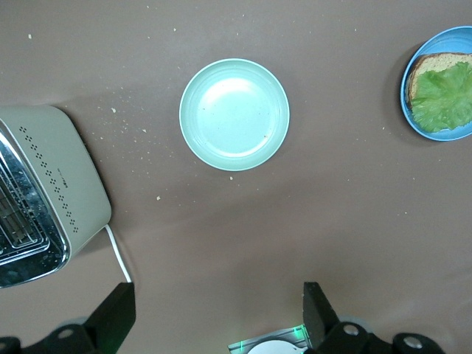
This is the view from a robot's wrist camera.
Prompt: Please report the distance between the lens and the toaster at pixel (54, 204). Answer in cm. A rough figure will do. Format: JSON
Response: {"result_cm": 40}

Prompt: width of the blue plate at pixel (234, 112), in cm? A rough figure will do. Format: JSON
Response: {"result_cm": 20}

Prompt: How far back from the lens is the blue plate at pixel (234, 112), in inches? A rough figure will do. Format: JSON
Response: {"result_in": 21}

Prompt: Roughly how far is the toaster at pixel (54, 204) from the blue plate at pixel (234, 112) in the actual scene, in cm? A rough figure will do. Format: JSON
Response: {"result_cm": 32}

